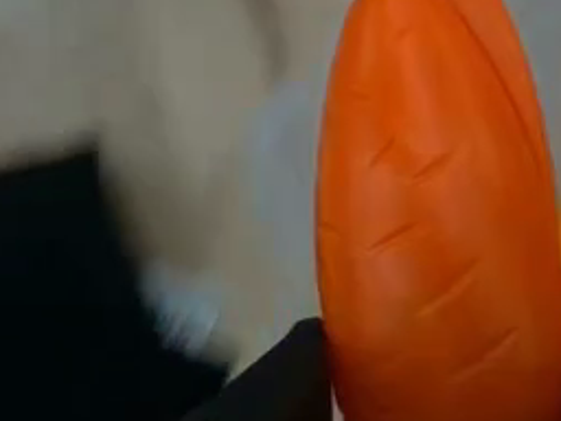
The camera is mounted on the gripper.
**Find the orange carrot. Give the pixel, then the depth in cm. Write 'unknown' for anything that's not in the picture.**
(445, 231), 8.4 centimeters

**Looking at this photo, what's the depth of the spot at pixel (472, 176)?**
8.3 centimeters.

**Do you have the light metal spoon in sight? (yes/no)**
No.

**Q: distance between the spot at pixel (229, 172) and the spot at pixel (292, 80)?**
4.8 centimeters.

